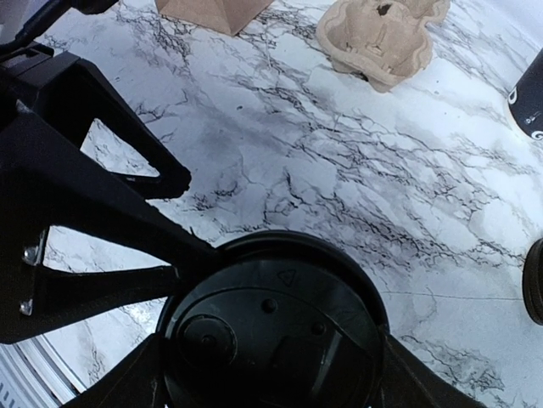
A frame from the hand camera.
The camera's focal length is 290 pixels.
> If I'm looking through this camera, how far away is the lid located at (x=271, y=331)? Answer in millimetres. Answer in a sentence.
From the viewpoint of this photo, the lid located at (x=271, y=331) is 84 millimeters away.
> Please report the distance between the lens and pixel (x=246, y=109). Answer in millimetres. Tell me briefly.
The range from the camera to pixel (x=246, y=109) is 249 millimeters.
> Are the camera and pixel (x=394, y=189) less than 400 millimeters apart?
Yes.
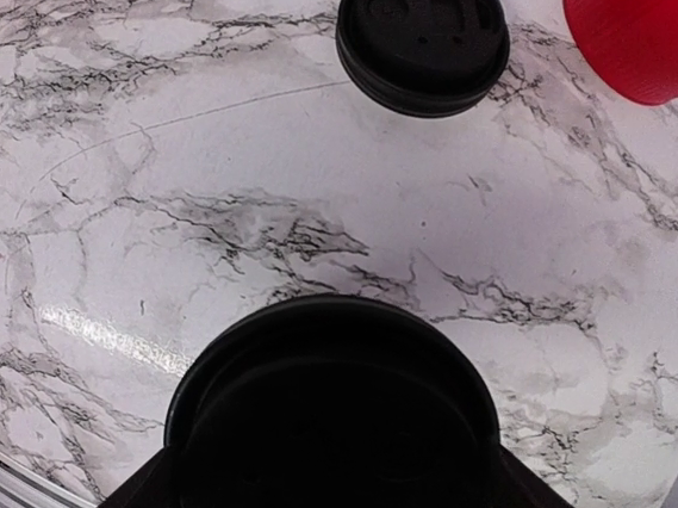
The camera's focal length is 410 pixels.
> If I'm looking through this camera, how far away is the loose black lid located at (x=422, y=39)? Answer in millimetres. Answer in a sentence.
From the viewpoint of this photo, the loose black lid located at (x=422, y=39) is 167 millimeters away.
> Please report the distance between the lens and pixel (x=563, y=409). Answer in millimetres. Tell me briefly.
The range from the camera to pixel (x=563, y=409) is 209 millimeters.
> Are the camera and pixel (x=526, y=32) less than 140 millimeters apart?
No.
